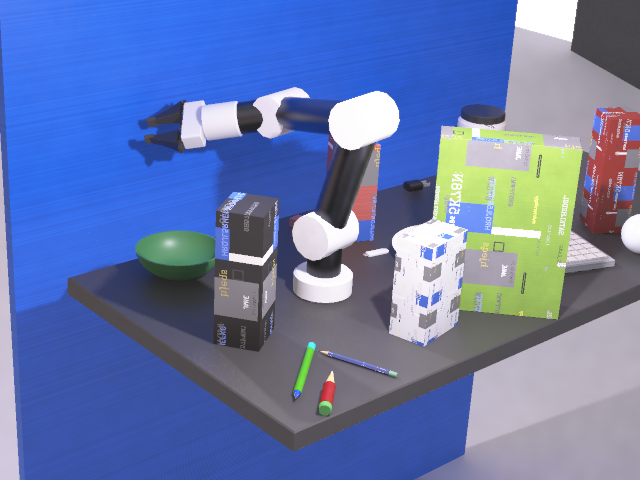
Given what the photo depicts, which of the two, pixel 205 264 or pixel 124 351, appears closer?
pixel 205 264

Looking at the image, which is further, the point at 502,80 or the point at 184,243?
the point at 502,80

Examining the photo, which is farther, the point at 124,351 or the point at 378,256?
the point at 124,351

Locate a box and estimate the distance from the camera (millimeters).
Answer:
[245, 270], 1619 millimeters

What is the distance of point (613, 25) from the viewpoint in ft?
20.984

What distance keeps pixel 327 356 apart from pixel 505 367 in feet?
6.153

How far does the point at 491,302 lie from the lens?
70.87 inches

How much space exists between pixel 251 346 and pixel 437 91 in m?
1.012

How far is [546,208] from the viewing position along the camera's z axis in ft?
5.685

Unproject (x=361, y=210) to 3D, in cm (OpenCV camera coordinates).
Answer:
(6.9, -4.9, 200.5)

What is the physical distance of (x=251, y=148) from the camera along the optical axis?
7.260 ft

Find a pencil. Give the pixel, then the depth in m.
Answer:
(360, 364), 1.635 m

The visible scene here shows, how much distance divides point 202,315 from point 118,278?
0.578ft

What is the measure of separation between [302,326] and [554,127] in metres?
4.002

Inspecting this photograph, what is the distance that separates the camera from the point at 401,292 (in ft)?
5.560

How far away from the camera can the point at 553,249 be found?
175.6cm

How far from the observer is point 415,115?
248.2 centimetres

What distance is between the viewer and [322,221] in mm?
1762

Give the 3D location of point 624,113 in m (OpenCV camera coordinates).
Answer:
(0.518, -0.215, 2.062)
